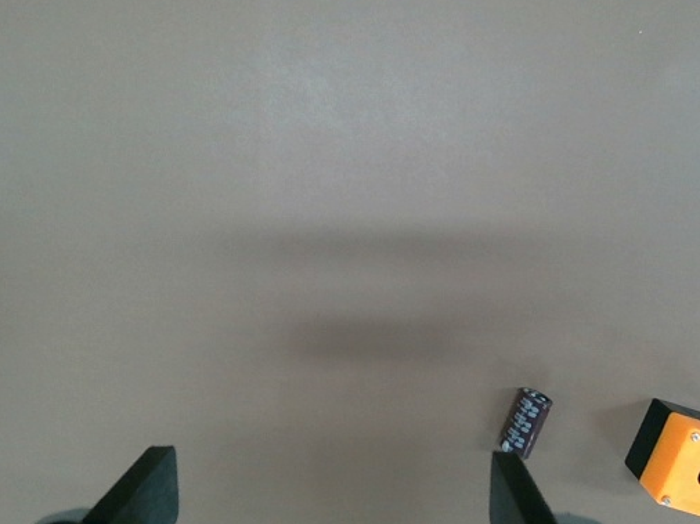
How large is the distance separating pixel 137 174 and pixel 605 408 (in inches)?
19.36

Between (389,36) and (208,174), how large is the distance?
0.649ft

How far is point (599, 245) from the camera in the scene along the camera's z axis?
0.480 m

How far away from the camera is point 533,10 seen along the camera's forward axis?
1.462 ft

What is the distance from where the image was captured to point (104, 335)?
1.684 ft

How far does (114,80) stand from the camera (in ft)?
1.542

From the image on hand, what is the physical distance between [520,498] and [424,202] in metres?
0.377

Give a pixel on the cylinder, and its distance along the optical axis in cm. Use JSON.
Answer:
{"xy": [526, 422], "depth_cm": 49.0}

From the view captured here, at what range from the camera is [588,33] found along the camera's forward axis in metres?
0.447

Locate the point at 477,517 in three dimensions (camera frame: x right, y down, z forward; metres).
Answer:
(0.131, 0.262, 0.536)

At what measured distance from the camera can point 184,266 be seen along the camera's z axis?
1.634ft

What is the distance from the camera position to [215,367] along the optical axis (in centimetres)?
51.5

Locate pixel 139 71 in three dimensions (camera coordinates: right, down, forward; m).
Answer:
(-0.181, -0.164, 0.468)

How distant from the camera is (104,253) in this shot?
19.64 inches

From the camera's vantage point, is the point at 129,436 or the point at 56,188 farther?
the point at 129,436

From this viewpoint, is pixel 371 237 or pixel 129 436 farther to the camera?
pixel 129 436

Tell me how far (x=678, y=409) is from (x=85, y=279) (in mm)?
570
